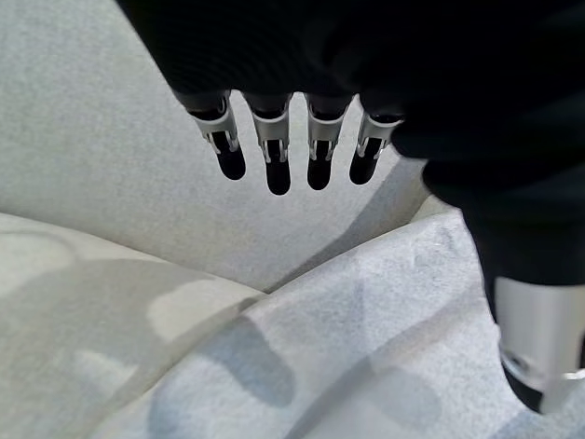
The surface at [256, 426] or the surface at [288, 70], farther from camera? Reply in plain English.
For the surface at [256, 426] versus the surface at [288, 70], the deeper object is the surface at [256, 426].

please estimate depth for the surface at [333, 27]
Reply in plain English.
Judging by eye, the surface at [333, 27] is 2.1 inches from the camera.

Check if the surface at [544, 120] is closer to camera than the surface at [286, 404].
yes

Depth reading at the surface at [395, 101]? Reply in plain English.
Relative to the camera, the surface at [395, 101] sits at a depth of 2.3 inches.

